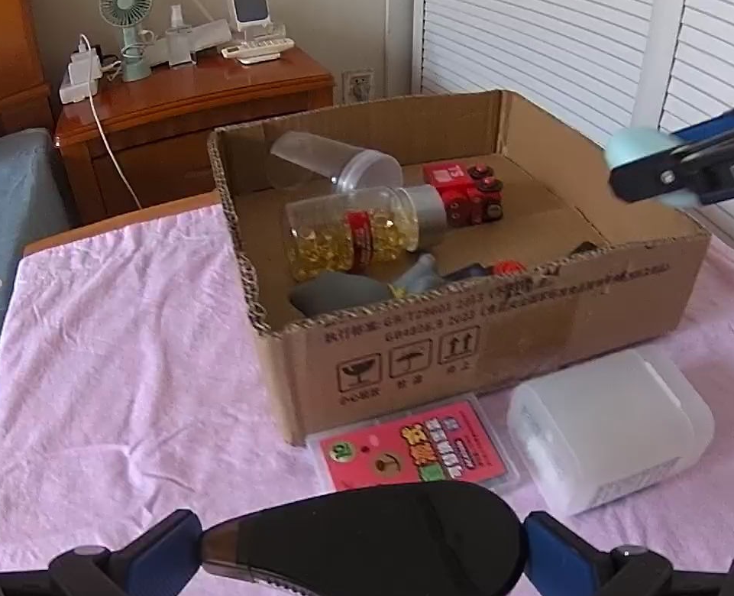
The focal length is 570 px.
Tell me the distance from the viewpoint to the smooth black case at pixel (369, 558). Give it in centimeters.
Looks like 12.0cm.
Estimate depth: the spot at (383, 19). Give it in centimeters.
About 128.6cm.
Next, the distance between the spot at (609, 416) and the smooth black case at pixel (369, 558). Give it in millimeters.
~152mm
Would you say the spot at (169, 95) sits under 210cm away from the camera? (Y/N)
Y
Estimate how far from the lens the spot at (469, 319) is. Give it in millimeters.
Depth: 249mm.
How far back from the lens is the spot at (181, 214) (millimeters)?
The depth is 438mm.
